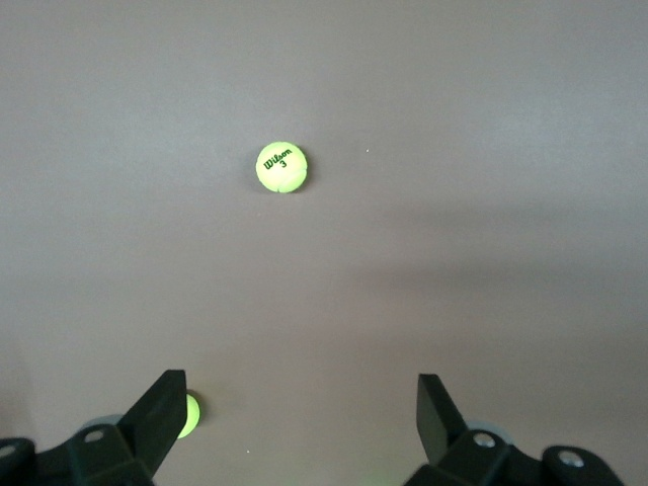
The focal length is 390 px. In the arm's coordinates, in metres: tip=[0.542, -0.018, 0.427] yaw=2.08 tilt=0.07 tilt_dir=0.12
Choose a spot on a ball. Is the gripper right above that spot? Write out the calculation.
Ball: pixel (281, 166)
Spot straight below the gripper: (327, 245)
Offset right in the image ~ -0.055 m
Offset up in the image ~ 0.114 m
Image right, in the arm's axes = (cos(yaw), sin(yaw)) = (cos(2.08), sin(2.08)) = (-0.487, 0.873)
Image up, in the arm's axes = (-sin(yaw), cos(yaw)) = (-0.873, -0.487)
Move = offset right * image right + offset up * image up = -0.055 * (-0.487, 0.873) + 0.114 * (-0.873, -0.487) = (-0.073, -0.104) m
Goal = tip + move = (0.542, -0.018) + (-0.073, -0.104) = (0.469, -0.122) m
Length of the move = sqrt((-0.073)**2 + (-0.104)**2) = 0.127 m
Lined up (within 0.02 m)? 0.127 >= 0.02, so no
